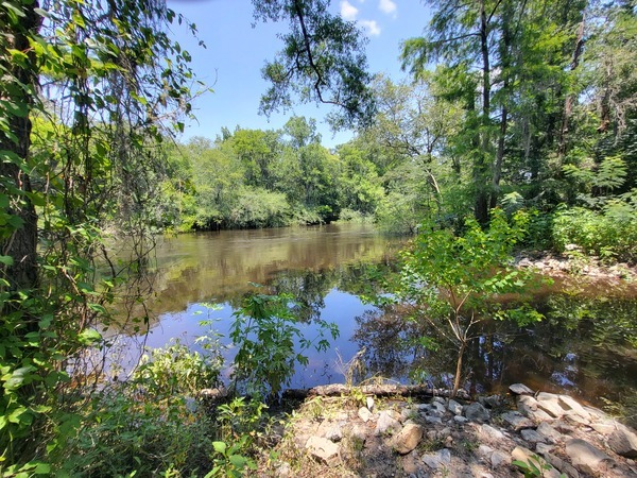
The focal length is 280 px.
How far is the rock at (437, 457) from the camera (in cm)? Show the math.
Edge pixels: (422, 461), (450, 454)
Actual span ~ 22.3 cm
Span in the image = sqrt((450 - 422)**2 + (461 - 454)**2) = 29 px
Distance from the camera = focal length * actual span / span in the image = 280 * 22.3 / 29 = 215.3 cm
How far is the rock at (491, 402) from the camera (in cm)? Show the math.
Edge pixels: (479, 402), (501, 400)
Actual span ~ 24.9 cm
Span in the image = sqrt((501 - 479)**2 + (402 - 400)**2) = 22 px
Distance from the camera = focal length * actual span / span in the image = 280 * 24.9 / 22 = 316.9 cm
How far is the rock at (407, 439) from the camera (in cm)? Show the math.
Edge pixels: (419, 424), (396, 453)
Actual span ~ 29.7 cm
Span in the image = sqrt((419 - 396)**2 + (453 - 424)**2) = 37 px
Distance from the camera = focal length * actual span / span in the image = 280 * 29.7 / 37 = 224.8 cm
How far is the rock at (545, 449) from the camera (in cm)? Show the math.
Edge pixels: (535, 445), (554, 449)
Actual span ~ 15.3 cm
Span in the image = sqrt((554 - 535)**2 + (449 - 445)**2) = 19 px
Distance from the camera = focal length * actual span / span in the image = 280 * 15.3 / 19 = 225.5 cm
